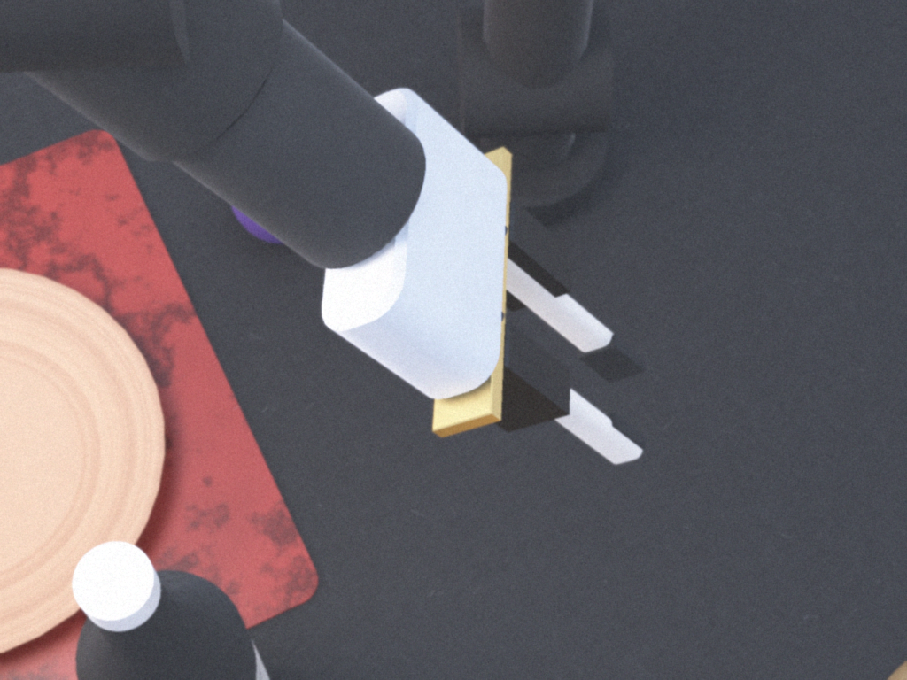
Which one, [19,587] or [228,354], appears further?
[228,354]

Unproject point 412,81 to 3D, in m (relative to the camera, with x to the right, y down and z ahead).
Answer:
(-0.027, -0.170, 1.049)

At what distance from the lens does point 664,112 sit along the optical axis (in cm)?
104.1

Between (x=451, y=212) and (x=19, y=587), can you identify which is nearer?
(x=451, y=212)

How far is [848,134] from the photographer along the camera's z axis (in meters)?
1.035

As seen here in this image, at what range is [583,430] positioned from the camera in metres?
0.574

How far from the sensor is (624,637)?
0.896 metres

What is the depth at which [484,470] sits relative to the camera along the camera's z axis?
3.072 feet

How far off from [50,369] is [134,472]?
0.091 metres

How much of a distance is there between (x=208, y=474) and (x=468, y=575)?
16.3 centimetres

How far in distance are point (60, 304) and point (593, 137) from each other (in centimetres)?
34.1

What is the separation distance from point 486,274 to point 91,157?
57.0 centimetres

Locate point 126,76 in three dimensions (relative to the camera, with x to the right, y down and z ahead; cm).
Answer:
(-8.4, -6.7, 40.7)

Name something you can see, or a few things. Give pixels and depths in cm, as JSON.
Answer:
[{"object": "bottle", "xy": [157, 622], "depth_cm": 62.2}]

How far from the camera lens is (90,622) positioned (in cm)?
68.8

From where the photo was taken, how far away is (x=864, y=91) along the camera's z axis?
104.8 centimetres

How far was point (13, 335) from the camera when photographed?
0.958 m

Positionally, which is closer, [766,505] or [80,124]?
[766,505]
